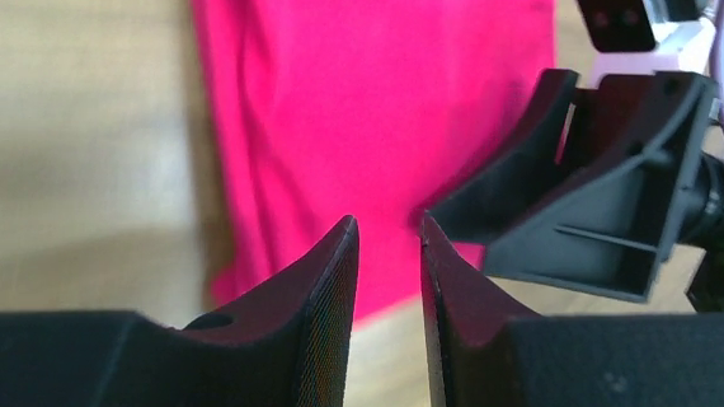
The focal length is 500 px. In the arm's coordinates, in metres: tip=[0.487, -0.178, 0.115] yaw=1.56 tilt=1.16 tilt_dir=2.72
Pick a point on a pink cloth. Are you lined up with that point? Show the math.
Pink cloth: at (376, 45)
Spot straight below the gripper: (260, 228)
Error right in the image ≈ 0.057 m
Error up in the image ≈ 0.093 m
Image right, in the arm's axes = (cos(yaw), sin(yaw)) = (cos(1.56), sin(1.56)) = (0.011, 1.000)
Image up, in the arm's axes = (-sin(yaw), cos(yaw)) = (-1.000, 0.011)
Move = error right × image right + error up × image up = 0.057 × (0.011, 1.000) + 0.093 × (-1.000, 0.011) = (-0.092, 0.058) m
New position = tip + move = (0.487, -0.178) + (-0.092, 0.058) = (0.395, -0.120) m
Length of the move = √((-0.092)² + 0.058²) = 0.109 m
Lined up (within 0.02 m)? 0.109 ≥ 0.02, so no
